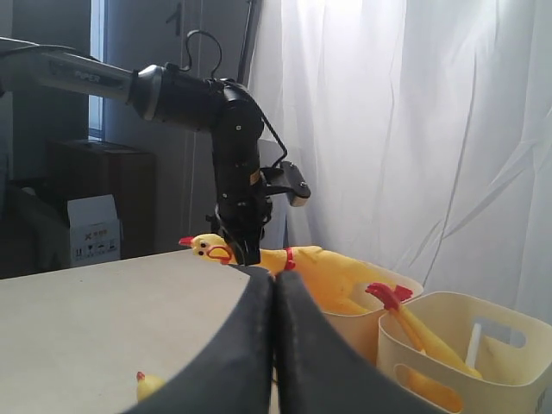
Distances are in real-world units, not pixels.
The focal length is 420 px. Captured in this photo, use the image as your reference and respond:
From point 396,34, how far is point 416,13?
57 millimetres

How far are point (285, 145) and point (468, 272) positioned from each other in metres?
0.601

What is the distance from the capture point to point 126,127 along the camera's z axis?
2290 millimetres

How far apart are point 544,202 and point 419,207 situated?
23.0cm

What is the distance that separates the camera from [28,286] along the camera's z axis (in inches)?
34.02

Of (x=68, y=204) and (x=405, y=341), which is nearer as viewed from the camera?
(x=405, y=341)

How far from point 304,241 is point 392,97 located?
20.88 inches

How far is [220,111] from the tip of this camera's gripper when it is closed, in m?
0.363

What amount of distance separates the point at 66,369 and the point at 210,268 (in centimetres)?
47.1

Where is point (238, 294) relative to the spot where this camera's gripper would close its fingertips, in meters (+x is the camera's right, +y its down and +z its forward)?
(-0.078, 0.197, 0.805)

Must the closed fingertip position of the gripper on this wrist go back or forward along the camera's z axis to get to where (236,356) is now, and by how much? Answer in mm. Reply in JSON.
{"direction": "back", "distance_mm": 45}

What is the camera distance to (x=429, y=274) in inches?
34.62

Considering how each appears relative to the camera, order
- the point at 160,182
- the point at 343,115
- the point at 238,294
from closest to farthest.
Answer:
the point at 238,294, the point at 343,115, the point at 160,182

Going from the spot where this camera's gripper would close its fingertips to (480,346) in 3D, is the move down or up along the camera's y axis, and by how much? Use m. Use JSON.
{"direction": "down", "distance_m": 0.206}

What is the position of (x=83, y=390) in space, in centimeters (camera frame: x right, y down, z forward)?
(-25.5, 26.7, 57.1)

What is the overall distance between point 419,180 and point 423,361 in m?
0.489

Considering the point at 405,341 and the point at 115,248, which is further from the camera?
the point at 115,248

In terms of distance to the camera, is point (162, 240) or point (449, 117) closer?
point (449, 117)

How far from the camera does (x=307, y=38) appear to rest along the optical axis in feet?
3.759

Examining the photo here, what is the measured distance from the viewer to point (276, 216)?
140.8 centimetres

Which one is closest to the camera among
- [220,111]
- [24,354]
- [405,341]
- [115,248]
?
[220,111]

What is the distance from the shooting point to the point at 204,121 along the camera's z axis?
46.1 centimetres

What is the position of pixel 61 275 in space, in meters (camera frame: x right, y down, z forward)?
(-0.463, 0.187, 0.932)

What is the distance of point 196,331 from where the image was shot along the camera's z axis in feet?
2.471

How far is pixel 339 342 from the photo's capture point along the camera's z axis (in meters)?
0.080

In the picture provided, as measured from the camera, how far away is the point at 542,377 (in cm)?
45.7

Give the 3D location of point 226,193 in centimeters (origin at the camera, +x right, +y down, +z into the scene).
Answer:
(-5.7, 0.5, 50.4)
